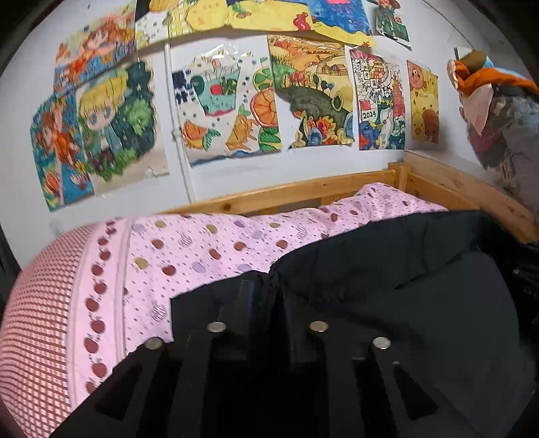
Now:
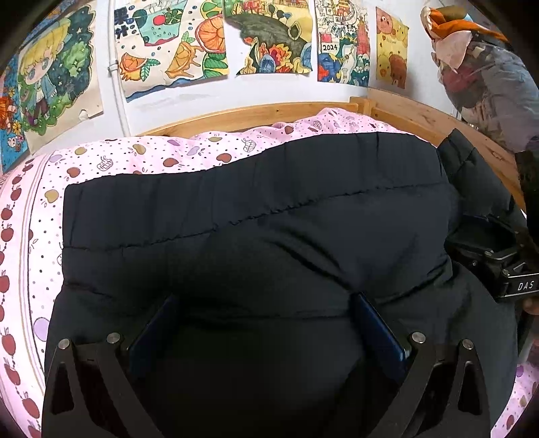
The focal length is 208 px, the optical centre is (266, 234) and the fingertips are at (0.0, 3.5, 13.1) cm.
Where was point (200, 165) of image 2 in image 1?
[263, 250]
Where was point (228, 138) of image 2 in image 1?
[284, 225]
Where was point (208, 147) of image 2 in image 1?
[269, 232]
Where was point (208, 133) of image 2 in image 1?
[268, 218]
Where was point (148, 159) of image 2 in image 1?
[220, 238]
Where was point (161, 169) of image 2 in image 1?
[232, 253]
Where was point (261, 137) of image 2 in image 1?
[311, 223]
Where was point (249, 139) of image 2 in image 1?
[301, 226]
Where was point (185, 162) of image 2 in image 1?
[251, 246]
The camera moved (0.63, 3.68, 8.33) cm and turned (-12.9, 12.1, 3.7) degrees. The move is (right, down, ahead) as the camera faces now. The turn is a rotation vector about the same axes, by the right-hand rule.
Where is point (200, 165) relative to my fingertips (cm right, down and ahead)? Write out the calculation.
In image 1: (263, 250)
Lens distortion: too large to triangulate
Depth: about 22.3 cm
Right of the camera: about -7.6 cm
Down from the camera: about -8.0 cm
From the fingertips = (right, down, depth) - fingertips = (-7.6, -8.0, 22.3) - (0.0, 3.5, 13.1) = (-7.6, -11.5, 9.2) cm
Between the fingers? no
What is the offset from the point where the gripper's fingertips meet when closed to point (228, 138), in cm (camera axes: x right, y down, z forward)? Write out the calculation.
In image 1: (284, 225)
Lens distortion: too large to triangulate
Depth: about 26.3 cm
Right of the camera: about -5.3 cm
Down from the camera: about -13.3 cm
From the fingertips = (right, down, depth) - fingertips = (-5.3, -13.3, 26.3) - (0.0, 3.5, 13.1) = (-5.3, -16.8, 13.2) cm
Between the fingers? no
